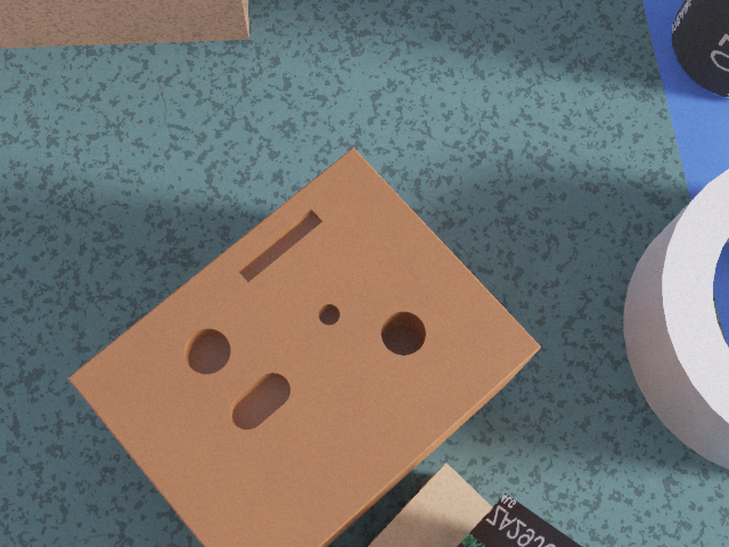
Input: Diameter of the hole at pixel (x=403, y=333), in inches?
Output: 0.5
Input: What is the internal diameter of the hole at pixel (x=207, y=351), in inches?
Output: 0.5
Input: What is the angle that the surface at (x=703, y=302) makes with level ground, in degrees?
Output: 0
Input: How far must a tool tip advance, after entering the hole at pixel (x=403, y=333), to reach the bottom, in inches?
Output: 0.8
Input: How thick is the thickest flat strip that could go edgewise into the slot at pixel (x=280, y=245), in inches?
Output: 0.2
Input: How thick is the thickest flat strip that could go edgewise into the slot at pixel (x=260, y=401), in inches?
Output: 0.4
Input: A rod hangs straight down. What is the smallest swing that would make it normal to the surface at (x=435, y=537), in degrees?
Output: 0
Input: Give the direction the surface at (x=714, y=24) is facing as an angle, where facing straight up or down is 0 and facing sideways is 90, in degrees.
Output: 90
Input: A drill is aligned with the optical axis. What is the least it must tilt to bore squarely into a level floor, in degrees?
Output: 16
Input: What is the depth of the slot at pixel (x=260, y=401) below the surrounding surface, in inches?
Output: 0.3
